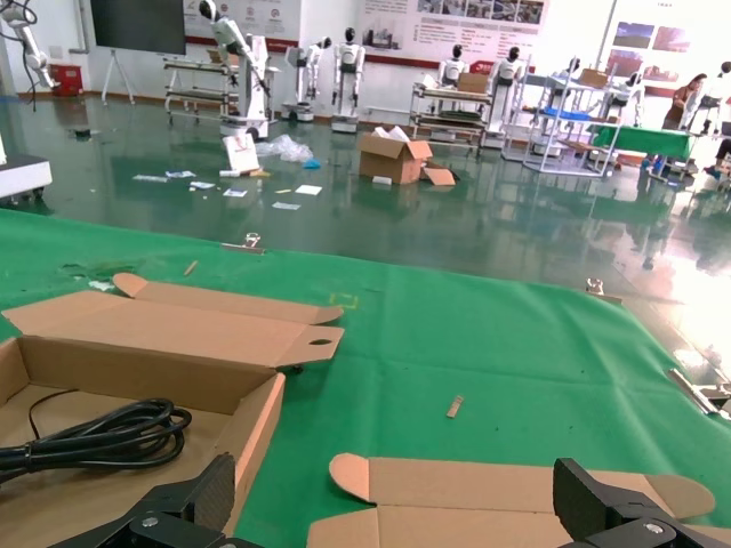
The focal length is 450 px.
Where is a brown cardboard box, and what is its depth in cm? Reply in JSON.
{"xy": [392, 159], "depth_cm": 408.9}
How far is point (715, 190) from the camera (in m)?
5.296
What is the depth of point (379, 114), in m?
5.911
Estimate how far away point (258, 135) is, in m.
5.259
